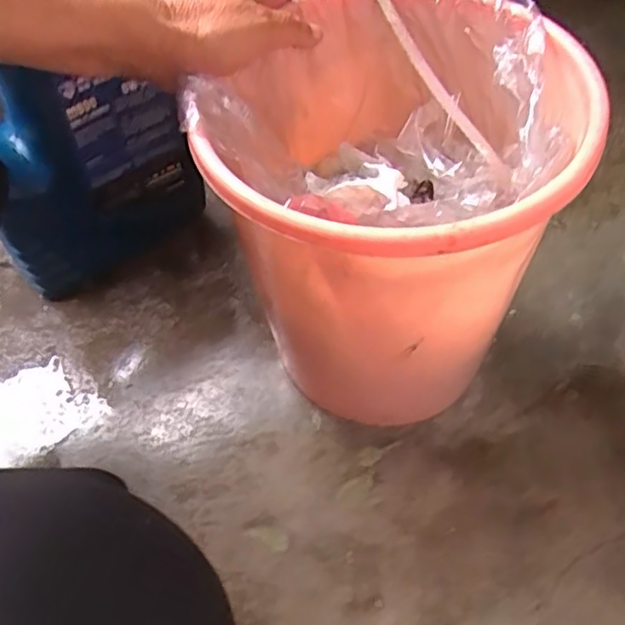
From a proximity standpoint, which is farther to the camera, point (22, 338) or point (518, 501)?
point (22, 338)

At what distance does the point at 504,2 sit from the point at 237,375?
36.5 centimetres

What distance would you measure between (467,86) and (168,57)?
218 mm

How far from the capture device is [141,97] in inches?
20.93

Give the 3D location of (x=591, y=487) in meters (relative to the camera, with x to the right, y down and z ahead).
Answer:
(0.220, 0.138, 0.499)

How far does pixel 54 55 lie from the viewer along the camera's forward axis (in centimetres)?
34.4

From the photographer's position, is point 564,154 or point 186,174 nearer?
point 564,154

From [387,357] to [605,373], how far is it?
0.776 feet

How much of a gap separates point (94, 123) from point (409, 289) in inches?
12.44

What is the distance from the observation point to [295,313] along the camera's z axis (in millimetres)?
442

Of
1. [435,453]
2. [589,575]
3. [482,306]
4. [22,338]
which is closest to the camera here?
[482,306]

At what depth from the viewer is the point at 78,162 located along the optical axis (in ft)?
1.778

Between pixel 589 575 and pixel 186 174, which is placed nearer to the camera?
pixel 589 575

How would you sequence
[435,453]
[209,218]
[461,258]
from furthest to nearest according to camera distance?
[209,218] > [435,453] > [461,258]

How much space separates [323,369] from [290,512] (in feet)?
0.387

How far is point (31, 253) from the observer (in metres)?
0.585

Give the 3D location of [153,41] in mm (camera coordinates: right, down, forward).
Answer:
(-88, -151, 362)

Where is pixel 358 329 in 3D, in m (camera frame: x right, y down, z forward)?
(0.030, 0.011, 0.417)

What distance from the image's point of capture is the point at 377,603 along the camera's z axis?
461 mm

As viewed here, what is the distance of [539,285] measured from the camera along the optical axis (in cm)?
60.9

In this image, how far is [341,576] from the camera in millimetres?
479

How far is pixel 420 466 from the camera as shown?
52.1cm

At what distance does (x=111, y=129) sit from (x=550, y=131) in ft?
1.136
